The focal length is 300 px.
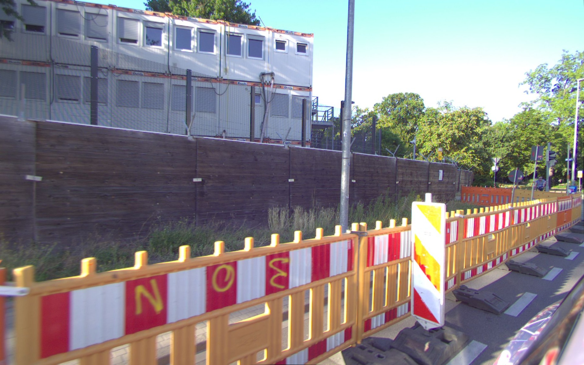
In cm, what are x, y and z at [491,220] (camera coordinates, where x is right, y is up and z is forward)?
(307, -60, 457)

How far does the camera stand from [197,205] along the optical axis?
20.0 feet

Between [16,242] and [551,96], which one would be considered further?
[551,96]

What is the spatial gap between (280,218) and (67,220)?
4.19 m

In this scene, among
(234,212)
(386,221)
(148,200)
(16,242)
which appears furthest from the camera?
(386,221)

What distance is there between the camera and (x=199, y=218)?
6107mm

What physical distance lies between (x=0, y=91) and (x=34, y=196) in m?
12.8

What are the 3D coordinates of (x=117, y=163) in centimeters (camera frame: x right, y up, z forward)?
(-293, 26, 518)

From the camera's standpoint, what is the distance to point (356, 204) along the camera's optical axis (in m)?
9.25

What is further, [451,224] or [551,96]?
[551,96]

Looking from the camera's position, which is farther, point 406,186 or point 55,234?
point 406,186

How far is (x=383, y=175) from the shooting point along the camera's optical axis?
1023cm

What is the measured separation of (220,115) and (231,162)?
928 centimetres

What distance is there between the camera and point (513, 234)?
17.6 ft

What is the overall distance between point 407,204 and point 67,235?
9.37m

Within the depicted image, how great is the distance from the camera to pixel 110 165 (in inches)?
201

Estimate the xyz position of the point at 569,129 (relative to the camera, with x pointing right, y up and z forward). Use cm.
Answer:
(4390, 746, 4716)

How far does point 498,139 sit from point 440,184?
37058 mm

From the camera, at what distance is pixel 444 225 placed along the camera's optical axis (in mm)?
8834

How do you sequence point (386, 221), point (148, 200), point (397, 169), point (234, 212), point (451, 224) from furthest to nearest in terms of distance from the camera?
1. point (397, 169)
2. point (451, 224)
3. point (386, 221)
4. point (234, 212)
5. point (148, 200)

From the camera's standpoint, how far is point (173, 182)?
5.81 metres

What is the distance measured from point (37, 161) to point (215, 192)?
2.92m

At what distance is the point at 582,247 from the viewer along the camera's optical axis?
6864 millimetres
